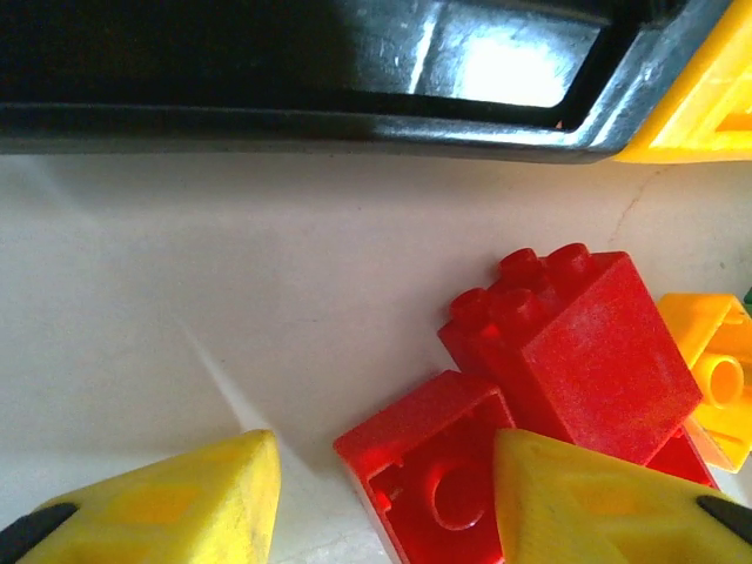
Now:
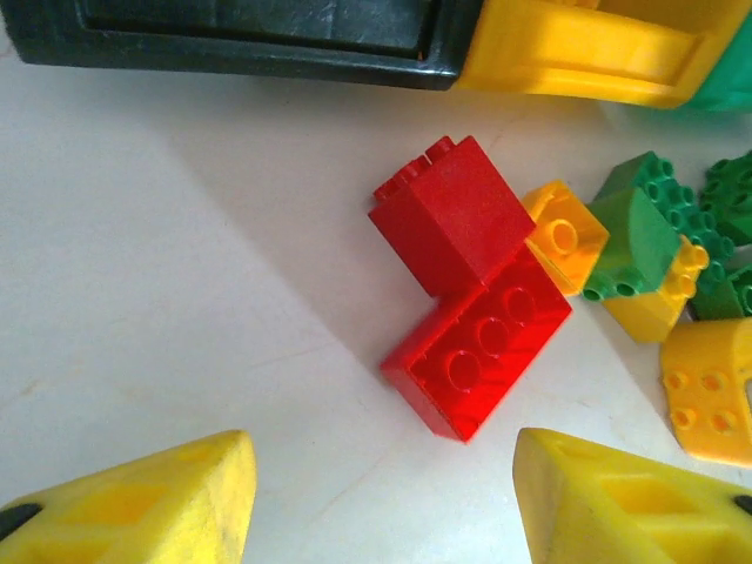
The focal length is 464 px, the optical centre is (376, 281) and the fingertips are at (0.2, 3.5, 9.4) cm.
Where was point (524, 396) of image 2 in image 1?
out of view
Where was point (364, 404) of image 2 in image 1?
out of view
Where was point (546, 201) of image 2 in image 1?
[713, 333]
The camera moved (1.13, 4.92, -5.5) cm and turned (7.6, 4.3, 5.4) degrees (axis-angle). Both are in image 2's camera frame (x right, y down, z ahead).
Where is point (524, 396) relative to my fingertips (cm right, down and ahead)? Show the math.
Match in image 1: out of view, so can't triangulate
Estimated depth ≈ 17.9 cm
Right of the camera = (x - centre x) × depth / focal length = (524 - 376) × 17.9 / 464 = 5.7 cm
Down from the camera = (y - centre y) × depth / focal length = (396 - 281) × 17.9 / 464 = 4.4 cm
Offset = (right, down, depth) - fingertips = (5.7, 4.4, 17.9) - (0.2, 3.5, 9.4) = (5.5, 0.9, 8.5) cm
Would the fingertips close on that exact spot? no
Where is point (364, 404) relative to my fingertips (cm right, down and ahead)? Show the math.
Match in image 1: out of view, so can't triangulate
Estimated depth ≈ 15.3 cm
Right of the camera = (x - centre x) × depth / focal length = (364 - 376) × 15.3 / 464 = -0.4 cm
Down from the camera = (y - centre y) × depth / focal length = (404 - 281) × 15.3 / 464 = 4.1 cm
Offset = (right, down, depth) - fingertips = (-0.4, 4.1, 15.3) - (0.2, 3.5, 9.4) = (-0.6, 0.6, 5.9) cm
Would the fingertips close on that exact spot? no
